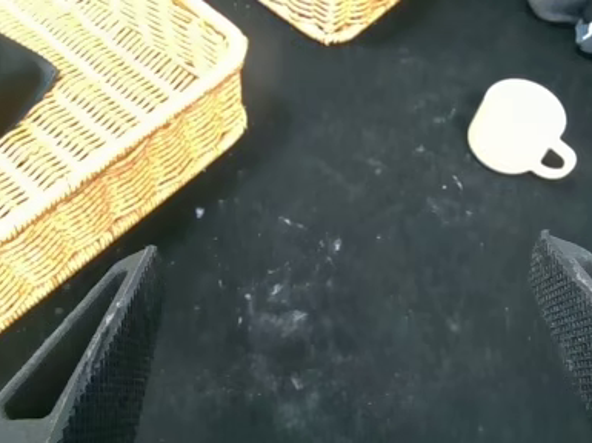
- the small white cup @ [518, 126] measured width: 0.062 metres
